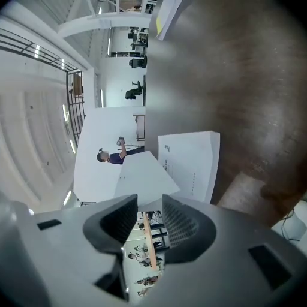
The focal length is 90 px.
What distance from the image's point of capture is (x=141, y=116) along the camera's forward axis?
241.1 cm

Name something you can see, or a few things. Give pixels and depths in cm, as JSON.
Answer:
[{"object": "white book", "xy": [192, 163], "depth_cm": 18.3}]

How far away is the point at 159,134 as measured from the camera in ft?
1.279

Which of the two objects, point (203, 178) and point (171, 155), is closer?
point (203, 178)

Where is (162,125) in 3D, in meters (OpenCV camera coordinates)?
(0.036, -0.115, 0.356)

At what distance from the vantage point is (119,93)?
3.986 meters

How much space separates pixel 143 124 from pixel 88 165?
235.7 centimetres

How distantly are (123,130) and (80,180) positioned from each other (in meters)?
2.686

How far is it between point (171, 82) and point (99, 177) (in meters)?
3.593

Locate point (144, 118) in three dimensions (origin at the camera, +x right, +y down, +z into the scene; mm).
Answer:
(-257, -990, 2443)

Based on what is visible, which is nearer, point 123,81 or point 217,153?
point 217,153

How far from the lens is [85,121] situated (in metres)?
2.184

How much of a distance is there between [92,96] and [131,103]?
197.1 cm

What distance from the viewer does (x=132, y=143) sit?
2671 millimetres

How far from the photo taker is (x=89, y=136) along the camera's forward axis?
2351 millimetres

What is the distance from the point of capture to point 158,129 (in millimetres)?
400

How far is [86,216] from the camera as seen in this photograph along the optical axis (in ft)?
0.161

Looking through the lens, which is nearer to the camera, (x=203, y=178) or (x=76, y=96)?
(x=203, y=178)
